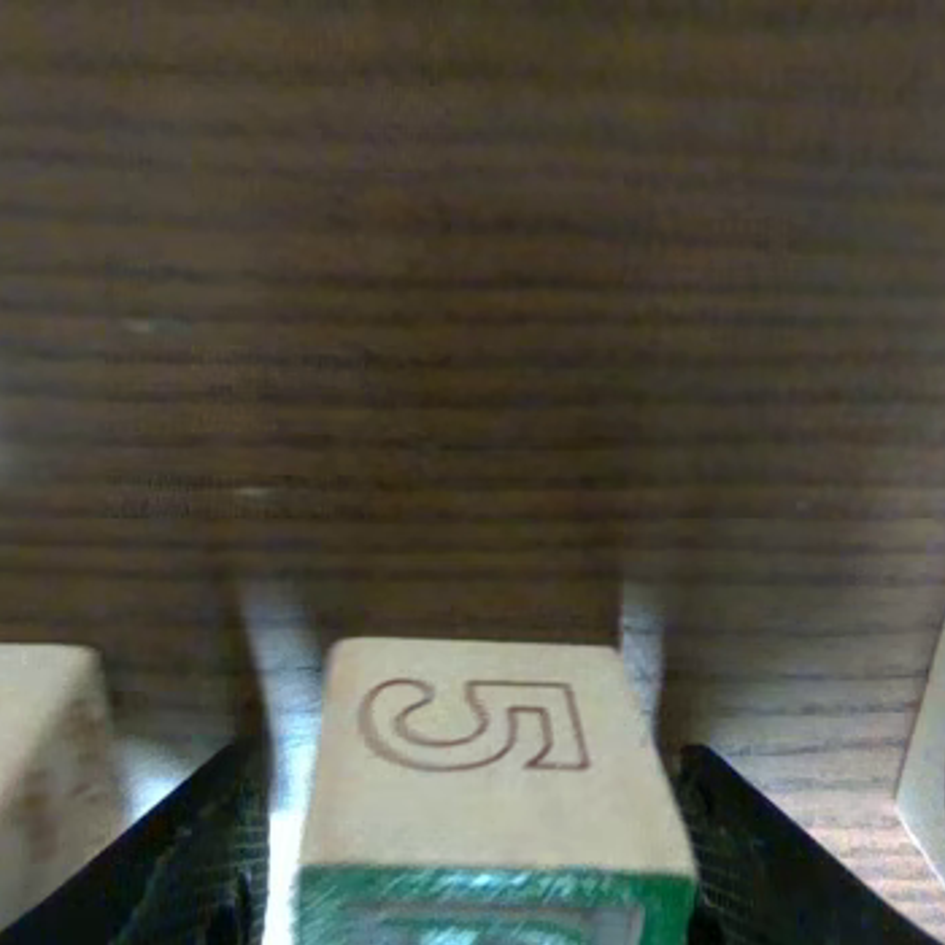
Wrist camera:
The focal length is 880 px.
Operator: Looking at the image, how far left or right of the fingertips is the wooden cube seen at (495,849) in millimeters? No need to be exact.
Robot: Right 4 mm
